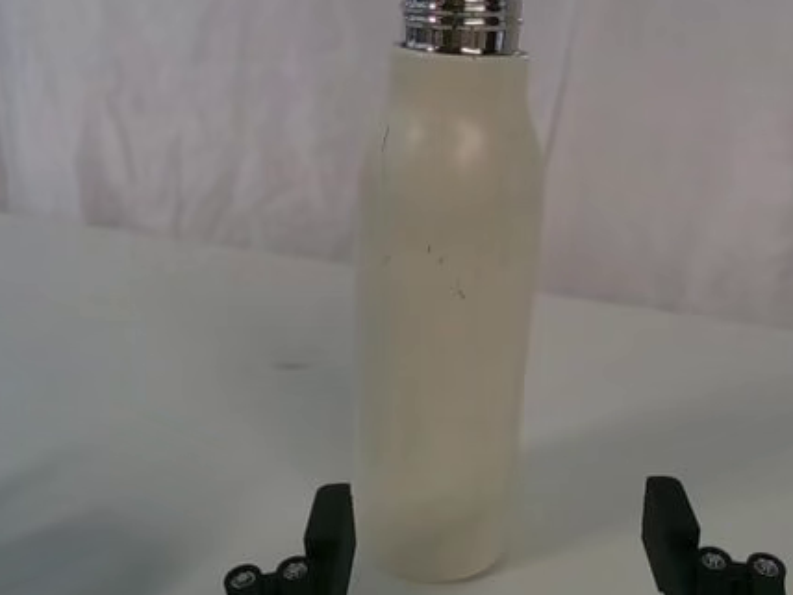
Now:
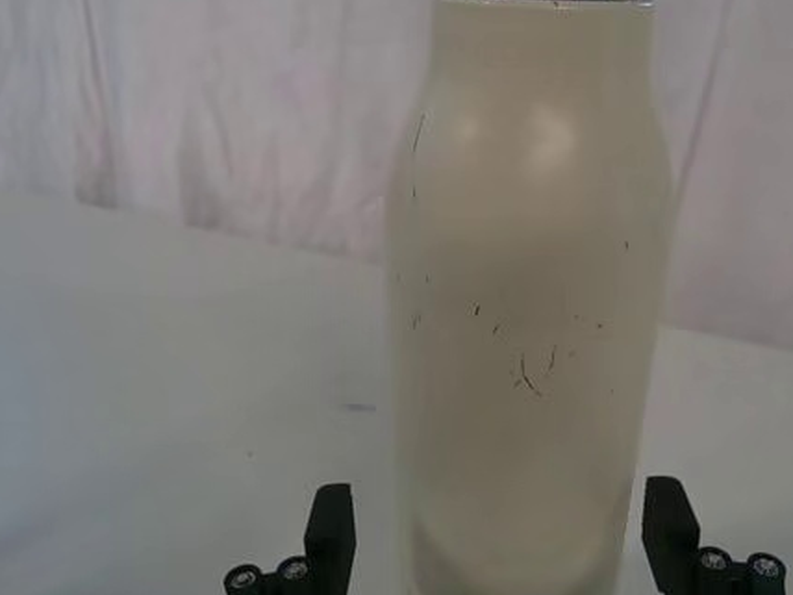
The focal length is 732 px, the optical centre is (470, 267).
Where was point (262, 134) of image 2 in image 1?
[164, 139]
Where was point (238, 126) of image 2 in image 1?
[139, 132]
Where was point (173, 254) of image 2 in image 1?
[87, 252]
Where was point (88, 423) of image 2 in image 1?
[49, 394]
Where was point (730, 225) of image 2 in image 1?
[583, 209]
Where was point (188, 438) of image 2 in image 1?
[146, 399]
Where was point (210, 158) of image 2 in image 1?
[110, 162]
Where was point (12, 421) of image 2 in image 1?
out of view
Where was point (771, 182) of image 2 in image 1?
[613, 174]
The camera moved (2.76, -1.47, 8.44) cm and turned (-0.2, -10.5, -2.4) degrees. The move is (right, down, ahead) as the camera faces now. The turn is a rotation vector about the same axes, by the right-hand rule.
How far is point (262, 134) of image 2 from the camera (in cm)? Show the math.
In image 1: (164, 139)
Lens distortion: small
Corrected for the turn = (164, 139) rotated by (0.2, 10.5, 2.4) degrees = (317, 134)
Disparity in x = 317 − 262 = 55 px
Pixels from centre = 317 − 470 = -153 px
Depth = (focal length × move right − pixels from centre × move ahead) / disparity = (732 × 2.76 − (-153) × 8.44) / 55 = (2020.32 − (-1291.32)) / 55 = 3311.64 / 55 = 60.2 cm
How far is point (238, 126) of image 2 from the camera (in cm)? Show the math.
In image 1: (139, 132)
Lens distortion: small
Corrected for the turn = (139, 132) rotated by (0.2, 10.5, 2.4) degrees = (295, 127)
Disparity in x = 295 − 238 = 57 px
Pixels from centre = 295 − 470 = -175 px
Depth = (focal length × move right − pixels from centre × move ahead) / disparity = (732 × 2.76 − (-175) × 8.44) / 57 = (2020.32 − (-1477)) / 57 = 3497.32 / 57 = 61.4 cm
